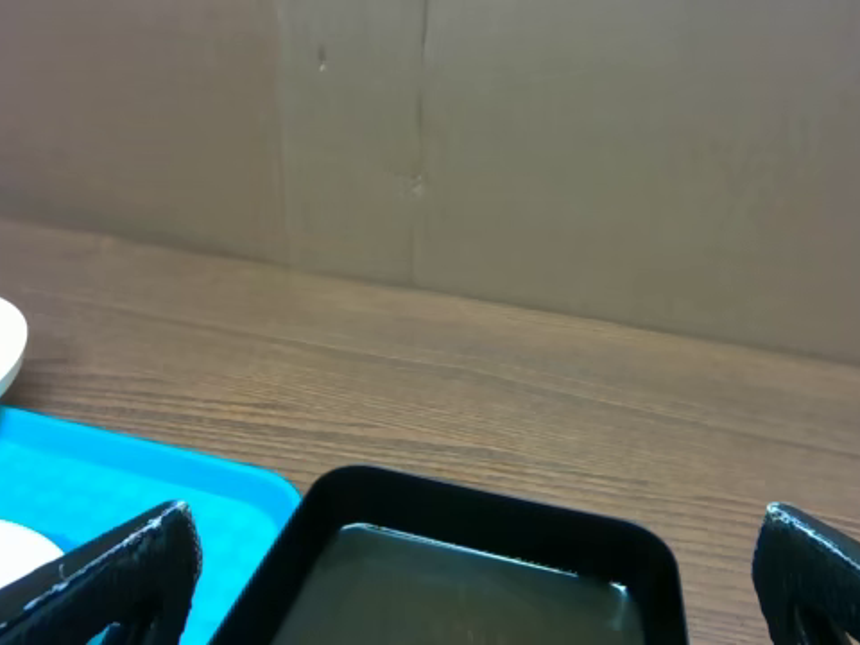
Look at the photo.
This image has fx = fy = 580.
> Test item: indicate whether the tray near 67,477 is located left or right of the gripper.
Left
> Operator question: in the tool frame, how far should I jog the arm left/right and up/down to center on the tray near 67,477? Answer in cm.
Left: 24.2 cm, down: 15.6 cm
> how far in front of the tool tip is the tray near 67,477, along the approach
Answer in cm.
19.8 cm
